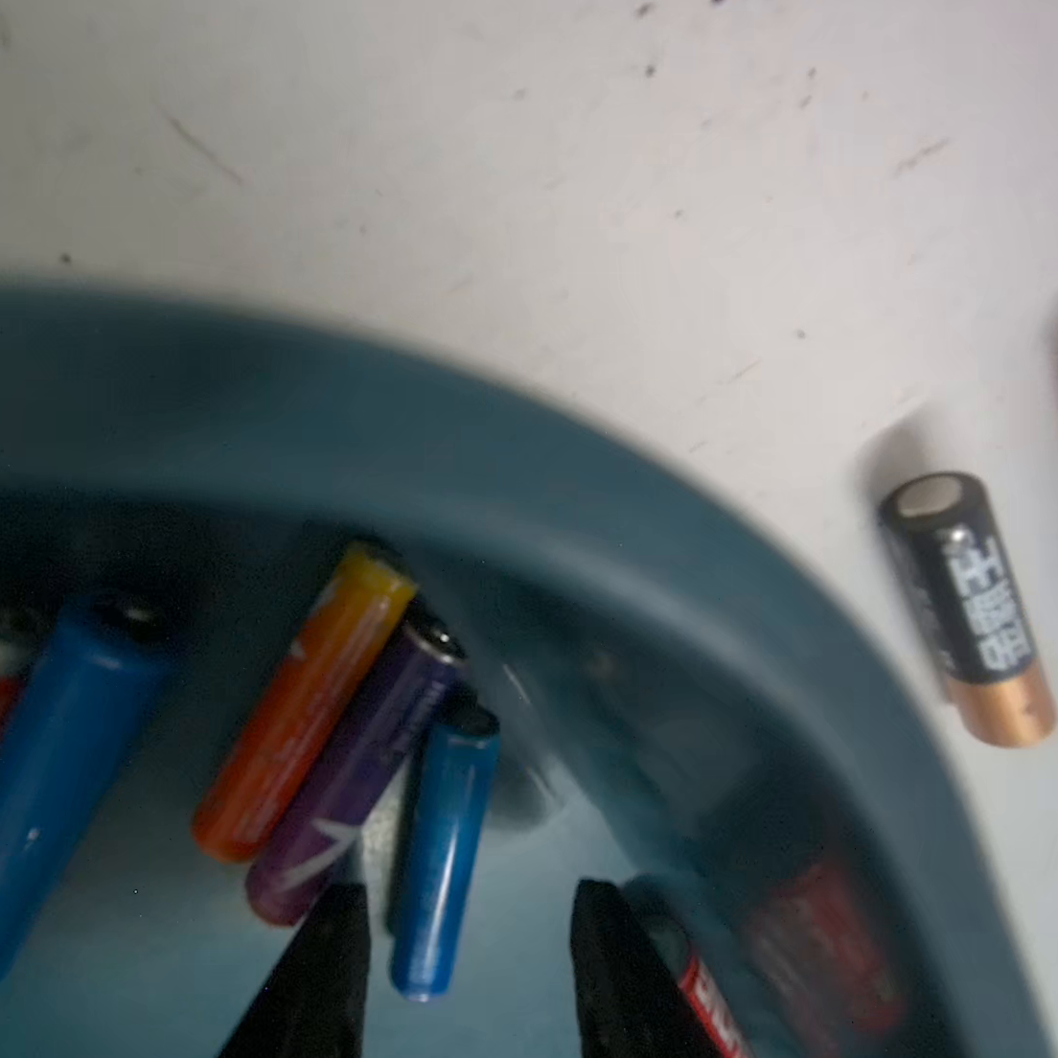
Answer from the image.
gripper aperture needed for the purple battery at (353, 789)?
About 0.4in
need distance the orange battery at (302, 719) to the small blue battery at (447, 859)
About 1.2in
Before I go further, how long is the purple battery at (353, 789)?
About 1.8in
